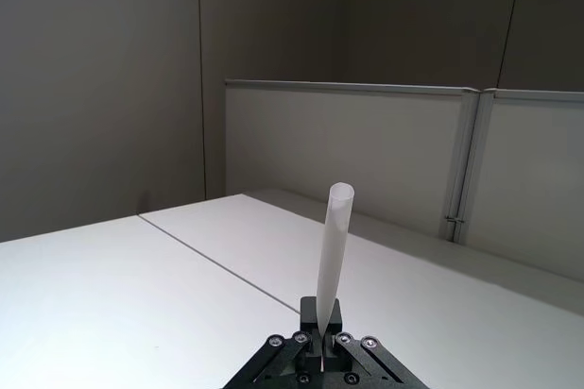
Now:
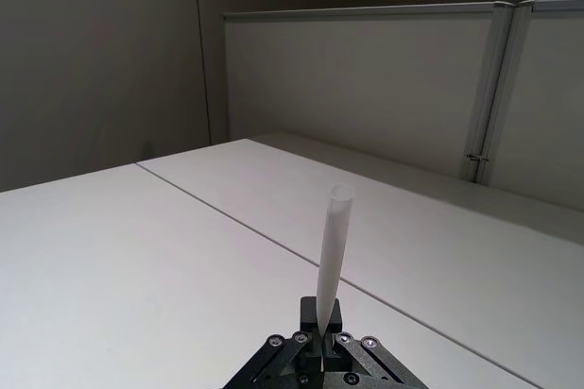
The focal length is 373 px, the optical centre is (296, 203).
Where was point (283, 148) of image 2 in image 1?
[277, 205]
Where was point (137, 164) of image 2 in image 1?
[139, 216]
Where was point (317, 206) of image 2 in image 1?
[308, 261]
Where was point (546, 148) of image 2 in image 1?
[514, 214]
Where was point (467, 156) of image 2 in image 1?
[445, 218]
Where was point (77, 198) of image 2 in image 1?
[83, 247]
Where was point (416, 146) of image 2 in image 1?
[399, 208]
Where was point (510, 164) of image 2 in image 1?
[483, 227]
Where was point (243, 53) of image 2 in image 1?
[242, 116]
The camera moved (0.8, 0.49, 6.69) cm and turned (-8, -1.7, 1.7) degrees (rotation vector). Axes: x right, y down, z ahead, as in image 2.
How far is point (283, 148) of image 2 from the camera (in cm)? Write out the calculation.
Match in image 1: (277, 205)
Lens distortion: small
With the camera's turn undone = (277, 205) rotated by (8, 1.7, -1.7) degrees = (287, 153)
Parallax in y = 153 - 148 = 5 px, too small to triangulate
Depth by eye ≈ 104.8 cm
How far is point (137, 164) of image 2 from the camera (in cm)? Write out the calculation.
Match in image 1: (139, 216)
Lens distortion: small
With the camera's turn undone = (139, 216) rotated by (8, 1.7, -1.7) degrees = (151, 168)
Parallax in x = 151 - 137 = 14 px
Pixels from centre = 151 - 296 = -145 px
Depth = (focal length * move right - pixels from centre * move ahead) / parallax = (373 * 0.8 - (-145) * 6.69) / 14 = (298.4 - (-970.05)) / 14 = 1268.45 / 14 = 90.6 cm
